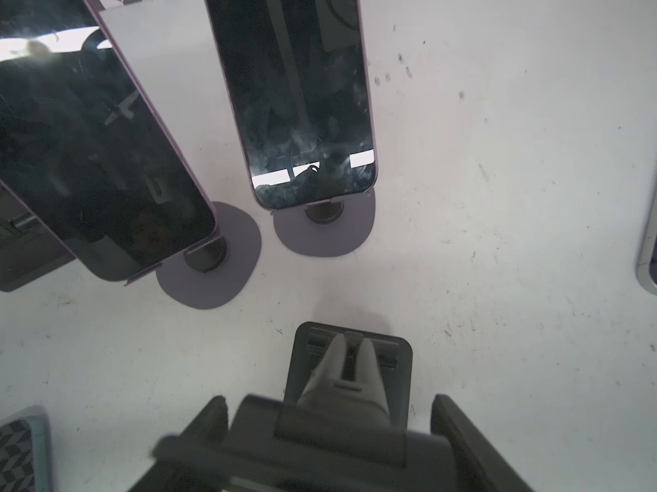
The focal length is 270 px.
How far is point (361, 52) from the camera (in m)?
0.13
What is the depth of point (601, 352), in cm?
17.1
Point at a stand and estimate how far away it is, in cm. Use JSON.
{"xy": [202, 277], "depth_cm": 21.4}
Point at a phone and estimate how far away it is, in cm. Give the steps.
Pixel: (290, 45)
Endpoints: (232, 106), (367, 87)
Size in pixels = sqrt((367 - 232)^2 + (106 - 87)^2) = 136 px
Physical size ≈ 6.9 cm
Distance = focal length * physical size / size in pixels = 270 * 6.9 / 136 = 13.7 cm
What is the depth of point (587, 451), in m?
0.16
